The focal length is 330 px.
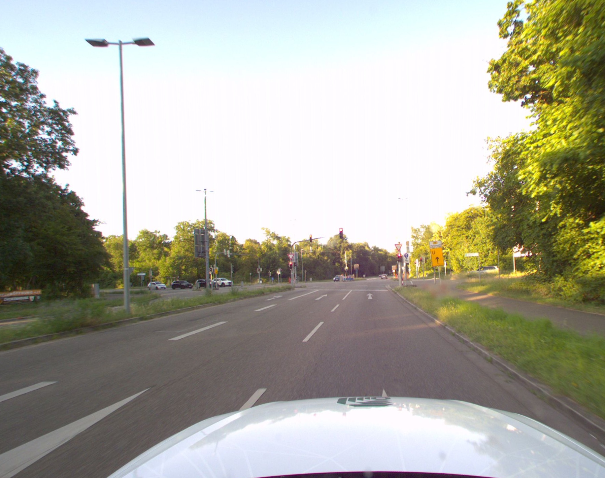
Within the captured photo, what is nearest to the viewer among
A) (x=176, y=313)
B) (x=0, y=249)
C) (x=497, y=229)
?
(x=176, y=313)

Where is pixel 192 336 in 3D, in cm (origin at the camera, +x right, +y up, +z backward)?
(-274, -249, -881)

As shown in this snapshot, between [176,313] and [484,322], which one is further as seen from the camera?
[176,313]

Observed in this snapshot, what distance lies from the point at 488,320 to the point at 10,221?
1064 inches

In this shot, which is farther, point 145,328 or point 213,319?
point 213,319

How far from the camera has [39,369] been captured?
6.24 m

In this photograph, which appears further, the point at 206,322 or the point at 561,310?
the point at 206,322

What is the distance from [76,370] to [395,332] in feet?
20.7

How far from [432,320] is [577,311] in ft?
13.6

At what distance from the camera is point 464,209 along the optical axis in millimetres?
72481

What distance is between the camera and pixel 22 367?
6455mm

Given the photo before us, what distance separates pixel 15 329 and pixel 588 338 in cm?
1234

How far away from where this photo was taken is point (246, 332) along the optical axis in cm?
896

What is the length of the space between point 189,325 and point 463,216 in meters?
73.1

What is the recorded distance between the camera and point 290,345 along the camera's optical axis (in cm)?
698

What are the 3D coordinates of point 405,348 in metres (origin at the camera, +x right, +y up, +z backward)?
(2.06, -2.15, -6.05)

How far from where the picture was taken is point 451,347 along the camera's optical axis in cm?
585

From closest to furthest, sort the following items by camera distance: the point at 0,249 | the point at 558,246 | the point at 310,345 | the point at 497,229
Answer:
the point at 310,345 < the point at 558,246 < the point at 497,229 < the point at 0,249

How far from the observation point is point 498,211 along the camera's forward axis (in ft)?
51.6

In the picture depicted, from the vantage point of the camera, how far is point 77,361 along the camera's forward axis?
266 inches

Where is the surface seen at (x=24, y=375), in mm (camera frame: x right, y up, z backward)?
(-4409, -2213, -5967)

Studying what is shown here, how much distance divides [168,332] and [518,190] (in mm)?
11320

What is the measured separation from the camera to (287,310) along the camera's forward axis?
14202 mm
